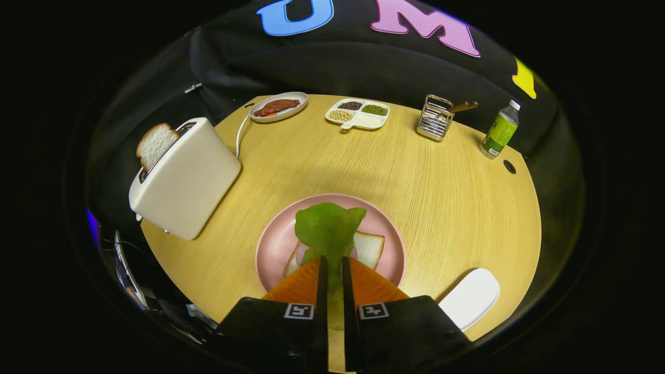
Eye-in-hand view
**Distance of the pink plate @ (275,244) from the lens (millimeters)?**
233 mm

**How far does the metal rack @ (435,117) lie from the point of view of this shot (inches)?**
12.2 in

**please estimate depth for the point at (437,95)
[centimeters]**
40.8 cm

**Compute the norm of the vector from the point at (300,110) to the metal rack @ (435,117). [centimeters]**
38.7 cm

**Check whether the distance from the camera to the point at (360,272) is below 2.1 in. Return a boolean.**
false

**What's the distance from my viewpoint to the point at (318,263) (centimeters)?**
13.2 cm

